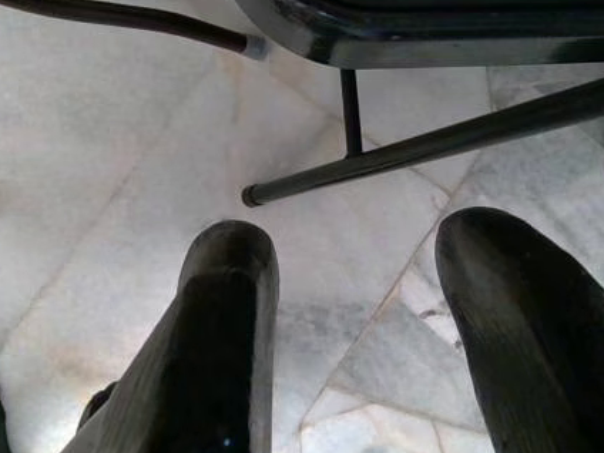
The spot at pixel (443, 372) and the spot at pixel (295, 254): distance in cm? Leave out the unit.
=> 21.6
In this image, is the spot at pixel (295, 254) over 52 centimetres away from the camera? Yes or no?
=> Yes
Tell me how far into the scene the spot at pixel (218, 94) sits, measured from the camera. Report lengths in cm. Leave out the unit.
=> 65.6
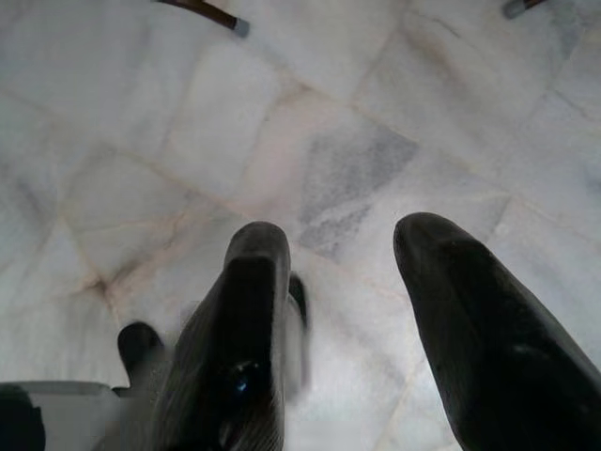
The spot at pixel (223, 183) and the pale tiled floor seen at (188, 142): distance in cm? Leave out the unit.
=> 9.5
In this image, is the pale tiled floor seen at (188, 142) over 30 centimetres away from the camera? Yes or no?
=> Yes
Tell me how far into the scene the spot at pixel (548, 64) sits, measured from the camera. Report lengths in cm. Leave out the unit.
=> 65.5
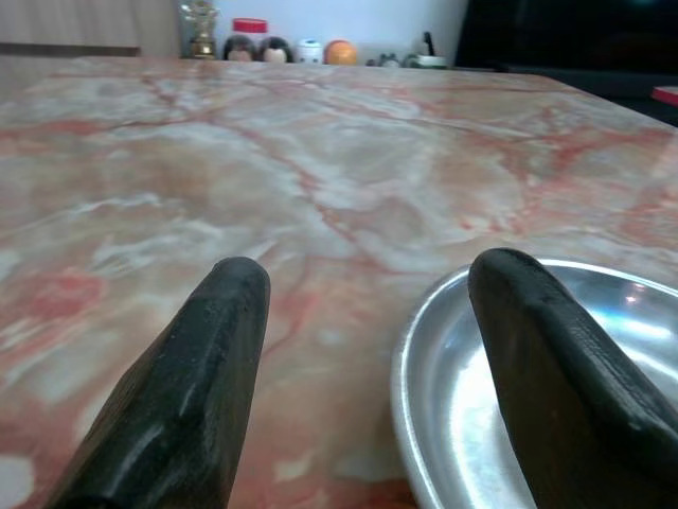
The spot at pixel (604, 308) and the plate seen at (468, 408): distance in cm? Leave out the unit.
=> 9.7
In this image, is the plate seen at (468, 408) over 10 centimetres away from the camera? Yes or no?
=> Yes
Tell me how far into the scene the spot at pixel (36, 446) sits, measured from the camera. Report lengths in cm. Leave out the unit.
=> 16.3
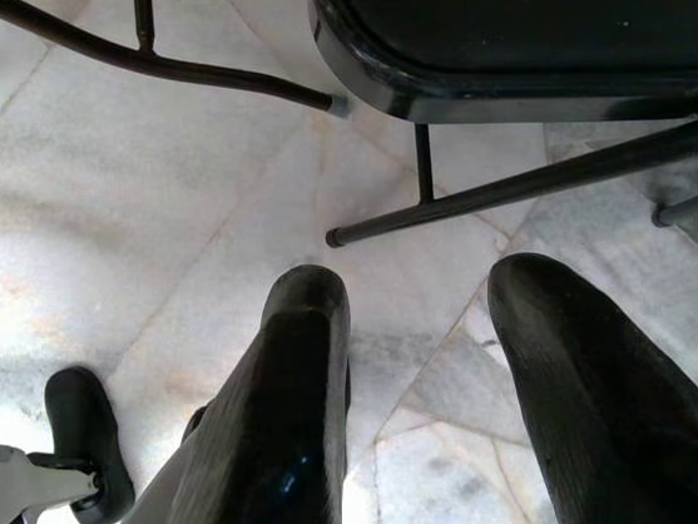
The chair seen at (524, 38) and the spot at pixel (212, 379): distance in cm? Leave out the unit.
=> 54.2
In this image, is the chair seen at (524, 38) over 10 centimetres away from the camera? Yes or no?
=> Yes
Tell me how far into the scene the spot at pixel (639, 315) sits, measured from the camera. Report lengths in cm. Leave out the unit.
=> 65.9
